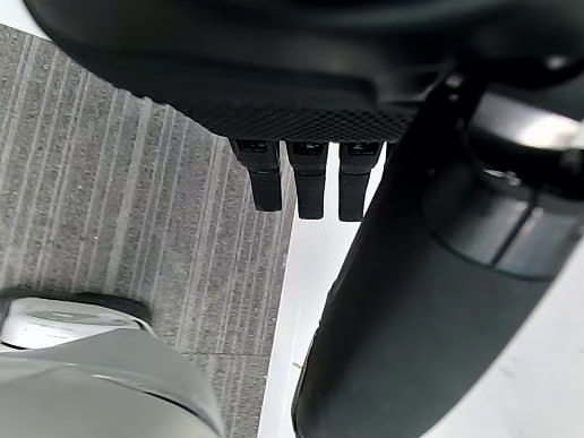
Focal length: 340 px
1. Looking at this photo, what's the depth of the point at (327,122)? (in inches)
around 3.0 in
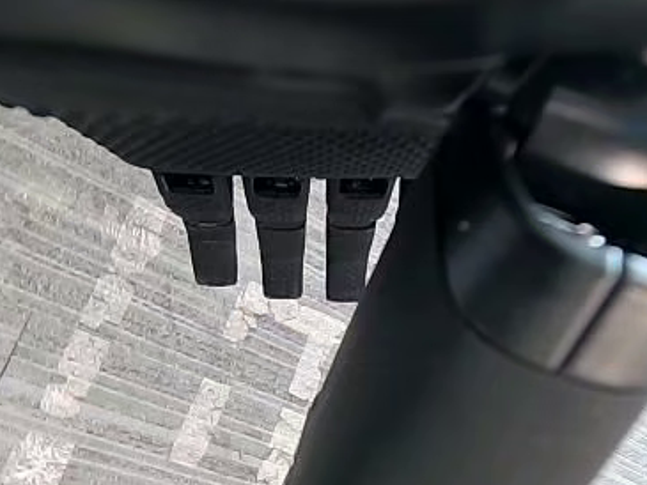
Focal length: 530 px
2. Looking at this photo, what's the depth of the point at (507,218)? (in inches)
around 2.0 in
